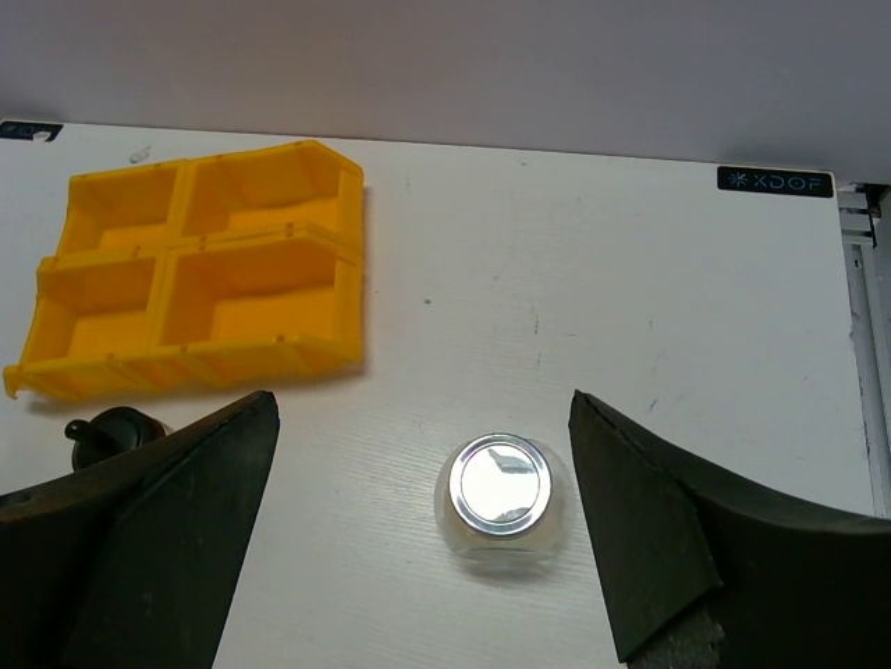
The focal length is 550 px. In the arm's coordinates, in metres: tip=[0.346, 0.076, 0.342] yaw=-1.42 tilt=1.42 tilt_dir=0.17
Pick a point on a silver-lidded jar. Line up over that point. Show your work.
Silver-lidded jar: pixel (501, 495)
Going straight down, the gripper lands at: (489, 555)
Offset right in the image: about 0.012 m
Offset up in the image: about 0.032 m
Image right, in the arm's axes = (cos(yaw), sin(yaw)) = (cos(-1.42), sin(-1.42)) = (0.150, -0.989)
Image up, in the arm's axes = (-sin(yaw), cos(yaw)) = (0.989, 0.150)
Move = offset right * image right + offset up * image up = 0.012 * (0.150, -0.989) + 0.032 * (0.989, 0.150) = (0.033, -0.007) m
Target = tip + move = (0.346, 0.076) + (0.033, -0.007) = (0.379, 0.069) m
Distance to move = sqrt(0.033^2 + (-0.007)^2) = 0.034 m
Lined up before moving (within 0.02 m)? 0.034 >= 0.02, so no
